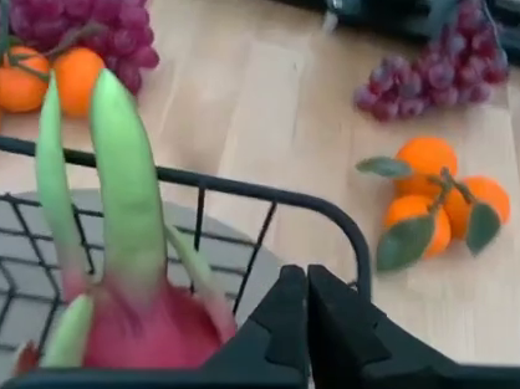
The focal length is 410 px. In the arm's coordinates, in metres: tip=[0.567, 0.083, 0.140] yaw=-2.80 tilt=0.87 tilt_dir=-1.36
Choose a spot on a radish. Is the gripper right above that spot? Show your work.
Radish: at (139, 334)
Where the gripper would land: (237, 371)
Gap right in the picture ~ -0.043 m
Gap up in the picture ~ -0.005 m, ignoring height (the point only appears above the landing spot because of the viewpoint)
Picture right, in the arm's axes = (cos(yaw), sin(yaw)) = (cos(-2.80), sin(-2.80)) = (-0.942, -0.335)
Picture up, in the arm's axes = (-sin(yaw), cos(yaw)) = (0.335, -0.942)
Move = gap right * picture right + gap up * picture up = -0.043 * (-0.942, -0.335) + (-0.005) * (0.335, -0.942) = (0.039, 0.019) m
New position = tip + move = (0.567, 0.083) + (0.039, 0.019) = (0.606, 0.102) m
Length of the move = sqrt(0.039**2 + 0.019**2) = 0.043 m
Lined up (within 0.02 m)? 0.043 >= 0.02, so no
